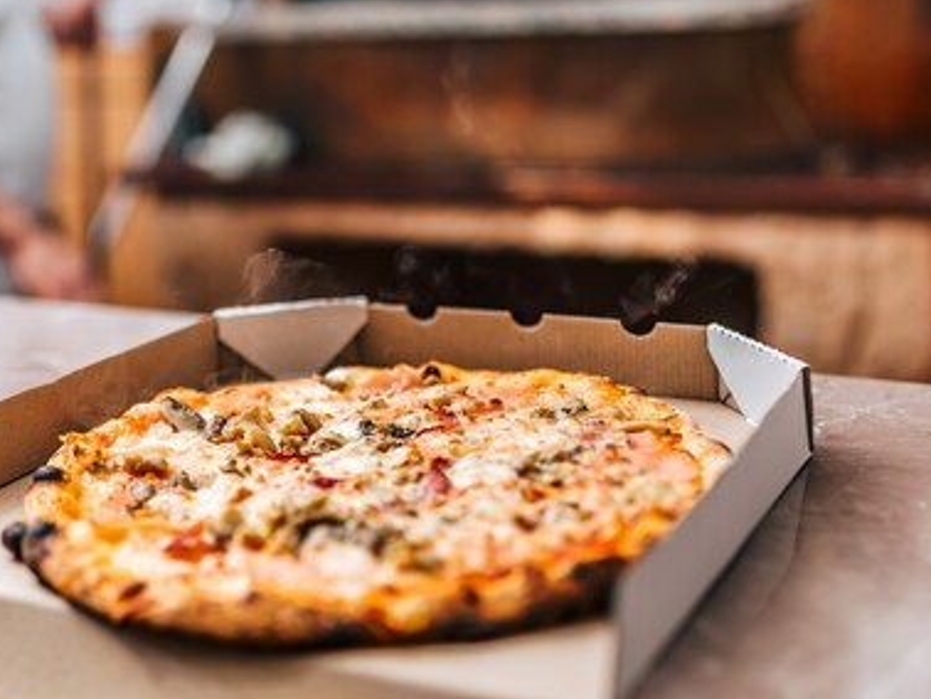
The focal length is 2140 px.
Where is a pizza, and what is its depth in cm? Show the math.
Location: (365, 505)
Opposite edges: (6, 535), (715, 476)
Span in the image = sqrt((715 - 6)**2 + (535 - 476)**2) = 711 px
Physical span ~ 29.5 cm
Distance from the camera = focal length * physical span / span in the image = 2140 * 29.5 / 711 = 88.8 cm
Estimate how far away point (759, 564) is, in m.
0.866
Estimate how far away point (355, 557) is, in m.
0.832
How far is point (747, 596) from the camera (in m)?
0.837
